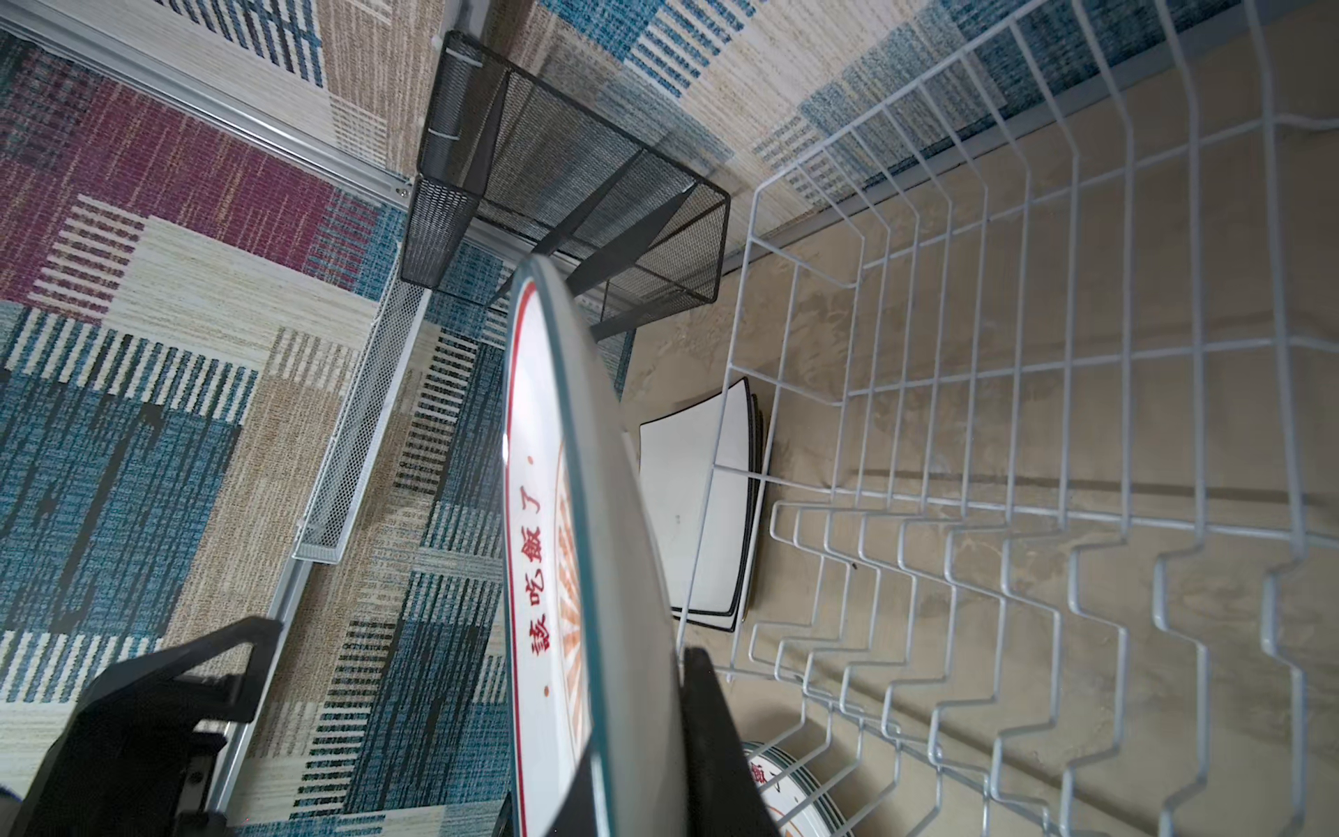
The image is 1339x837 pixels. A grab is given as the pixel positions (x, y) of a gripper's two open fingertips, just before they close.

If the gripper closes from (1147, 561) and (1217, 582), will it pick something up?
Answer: Yes

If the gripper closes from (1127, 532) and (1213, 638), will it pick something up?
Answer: No

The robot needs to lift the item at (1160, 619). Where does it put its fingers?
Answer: [[1132, 566], [1231, 590]]

